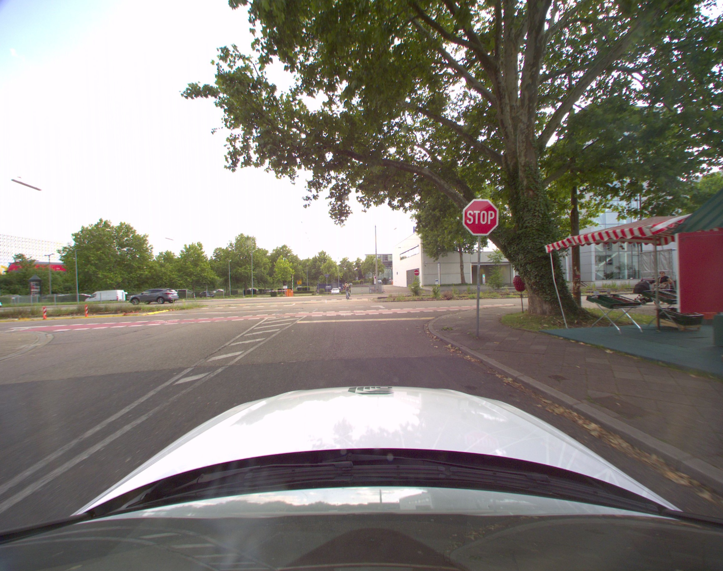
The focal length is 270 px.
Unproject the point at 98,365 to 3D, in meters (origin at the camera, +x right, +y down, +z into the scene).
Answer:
(-5.50, 1.66, 5.56)

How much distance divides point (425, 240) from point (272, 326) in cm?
3534

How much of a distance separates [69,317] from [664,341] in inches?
1000

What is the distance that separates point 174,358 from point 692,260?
9.68m

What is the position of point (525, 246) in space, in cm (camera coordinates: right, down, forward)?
(484, -112, 826)

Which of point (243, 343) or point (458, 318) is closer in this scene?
point (243, 343)

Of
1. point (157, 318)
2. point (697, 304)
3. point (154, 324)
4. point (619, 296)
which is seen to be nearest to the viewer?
point (697, 304)

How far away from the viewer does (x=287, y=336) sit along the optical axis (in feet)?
26.0

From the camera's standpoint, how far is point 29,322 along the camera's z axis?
14830 millimetres

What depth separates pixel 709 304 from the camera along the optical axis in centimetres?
428

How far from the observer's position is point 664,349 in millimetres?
4742

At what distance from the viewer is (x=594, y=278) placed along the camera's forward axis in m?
41.4

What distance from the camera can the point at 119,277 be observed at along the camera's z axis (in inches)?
2040

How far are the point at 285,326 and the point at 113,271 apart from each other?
6171cm

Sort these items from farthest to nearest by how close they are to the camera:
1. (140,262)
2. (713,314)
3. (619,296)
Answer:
(140,262), (619,296), (713,314)

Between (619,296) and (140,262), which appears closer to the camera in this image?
(619,296)

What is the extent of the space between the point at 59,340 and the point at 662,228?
57.4 feet

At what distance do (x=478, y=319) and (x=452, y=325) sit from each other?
1.55 m

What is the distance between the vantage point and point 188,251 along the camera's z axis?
63641mm

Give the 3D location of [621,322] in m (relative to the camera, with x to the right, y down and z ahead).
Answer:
(6.88, 1.04, 7.30)

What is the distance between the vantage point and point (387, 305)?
1772 cm

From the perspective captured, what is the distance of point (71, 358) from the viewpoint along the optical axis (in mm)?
6437

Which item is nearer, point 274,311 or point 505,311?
point 505,311
